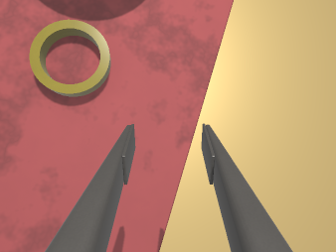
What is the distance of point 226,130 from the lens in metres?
1.147

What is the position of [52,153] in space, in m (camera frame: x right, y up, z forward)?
(-0.153, -0.035, 0.335)

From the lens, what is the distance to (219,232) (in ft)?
3.670

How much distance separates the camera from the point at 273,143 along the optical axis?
1.179 metres

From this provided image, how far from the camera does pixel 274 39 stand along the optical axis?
47.60 inches

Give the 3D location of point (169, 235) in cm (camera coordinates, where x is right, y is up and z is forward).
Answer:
(0.6, -45.3, 108.6)

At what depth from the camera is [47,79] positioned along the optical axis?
0.315m

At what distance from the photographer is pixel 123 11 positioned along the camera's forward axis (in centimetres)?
35.8

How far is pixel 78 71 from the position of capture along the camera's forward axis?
34.5 cm

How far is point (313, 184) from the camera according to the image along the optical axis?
1.199 meters

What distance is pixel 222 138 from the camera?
1.142 metres
